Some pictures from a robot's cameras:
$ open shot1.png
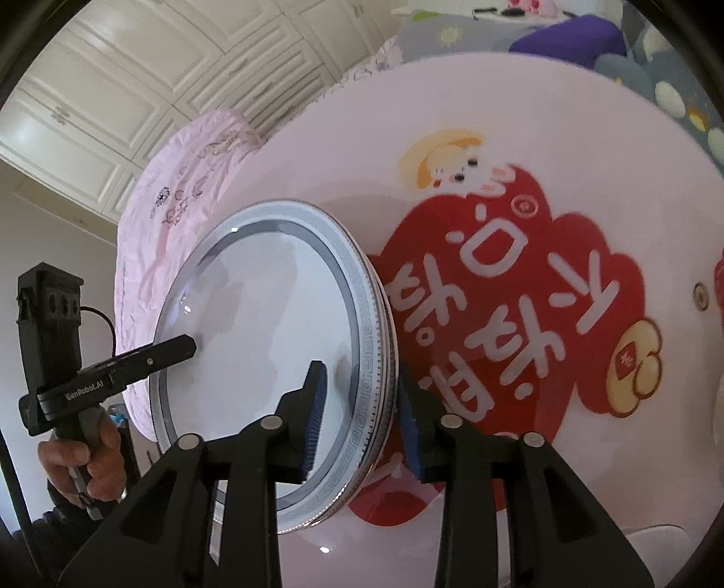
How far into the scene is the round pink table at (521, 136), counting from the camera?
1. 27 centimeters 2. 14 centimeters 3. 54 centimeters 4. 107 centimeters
2. 14 centimeters
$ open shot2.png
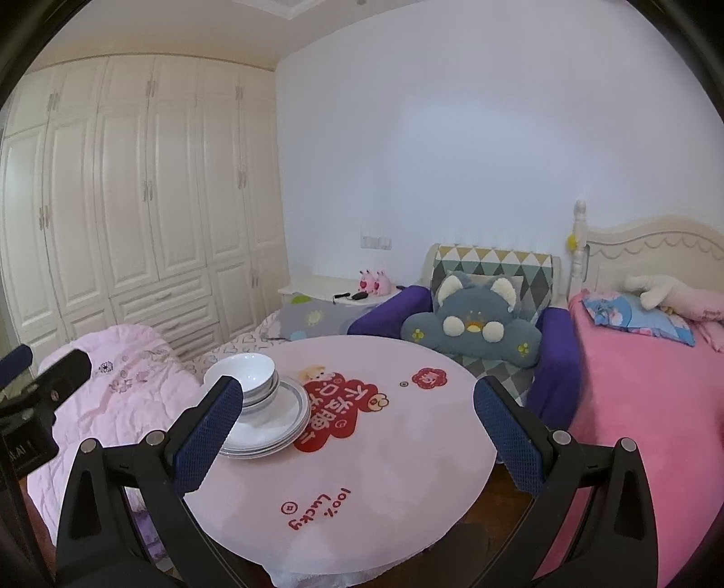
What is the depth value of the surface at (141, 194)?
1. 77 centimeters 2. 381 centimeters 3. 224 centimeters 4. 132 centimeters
4. 132 centimeters
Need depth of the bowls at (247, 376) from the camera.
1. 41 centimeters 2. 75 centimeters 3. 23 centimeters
1. 41 centimeters
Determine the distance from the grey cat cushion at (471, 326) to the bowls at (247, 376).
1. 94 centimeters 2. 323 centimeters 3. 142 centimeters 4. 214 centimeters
1. 94 centimeters
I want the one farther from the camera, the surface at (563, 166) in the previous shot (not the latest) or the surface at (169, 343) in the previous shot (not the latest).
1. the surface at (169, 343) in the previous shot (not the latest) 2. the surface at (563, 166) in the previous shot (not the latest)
1. the surface at (169, 343) in the previous shot (not the latest)
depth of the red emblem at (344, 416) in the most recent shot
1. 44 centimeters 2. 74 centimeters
1. 44 centimeters
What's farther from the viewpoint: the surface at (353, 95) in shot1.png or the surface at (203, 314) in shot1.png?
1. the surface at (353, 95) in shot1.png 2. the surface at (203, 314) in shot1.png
1. the surface at (353, 95) in shot1.png
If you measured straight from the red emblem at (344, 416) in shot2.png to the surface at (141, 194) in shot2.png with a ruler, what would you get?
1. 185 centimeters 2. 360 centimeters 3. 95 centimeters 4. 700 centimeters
1. 185 centimeters
